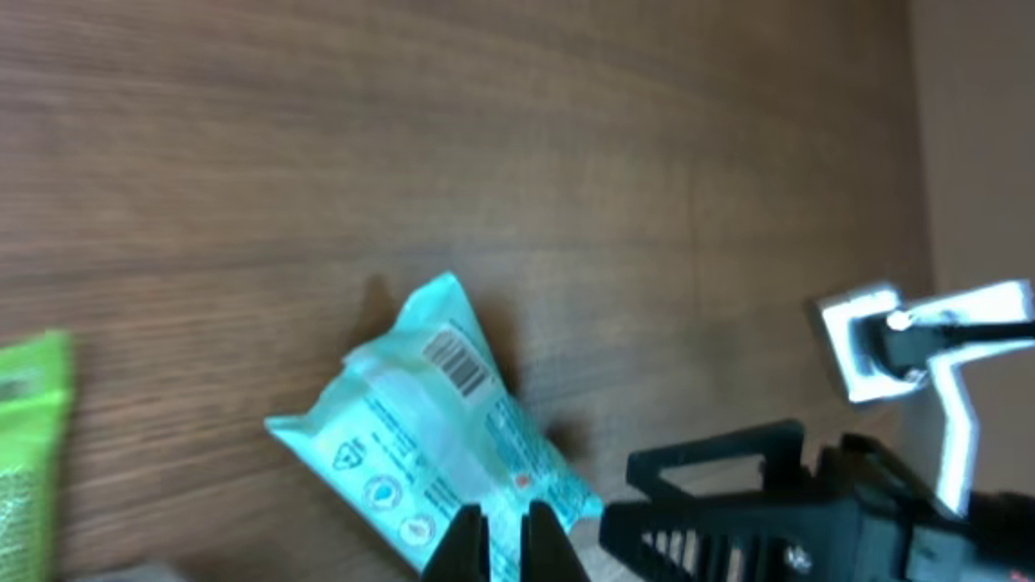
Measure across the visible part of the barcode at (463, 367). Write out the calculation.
Real size ~ 2.4 cm
Edge pixels: (434, 337), (480, 385)
Size in the image = sqrt((480 - 434)**2 + (385 - 337)**2) = 66 px
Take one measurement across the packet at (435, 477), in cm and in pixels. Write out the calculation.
Real size ~ 6.6 cm
Edge pixels: (381, 535), (512, 398)
Size in the image = sqrt((512 - 381)**2 + (535 - 398)**2) = 190 px
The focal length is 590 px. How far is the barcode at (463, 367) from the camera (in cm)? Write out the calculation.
Distance from the camera = focal length * real size / size in the image = 590 * 2.4 / 66 = 21.5 cm
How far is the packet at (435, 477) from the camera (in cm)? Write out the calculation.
Distance from the camera = focal length * real size / size in the image = 590 * 6.6 / 190 = 20.5 cm
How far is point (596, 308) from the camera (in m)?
0.303
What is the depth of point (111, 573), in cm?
16.7
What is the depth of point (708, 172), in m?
0.375
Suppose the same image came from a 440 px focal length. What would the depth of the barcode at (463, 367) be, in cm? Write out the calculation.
Distance from the camera = focal length * real size / size in the image = 440 * 2.4 / 66 = 16.0 cm
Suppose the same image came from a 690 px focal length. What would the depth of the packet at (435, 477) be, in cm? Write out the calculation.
Distance from the camera = focal length * real size / size in the image = 690 * 6.6 / 190 = 24.0 cm
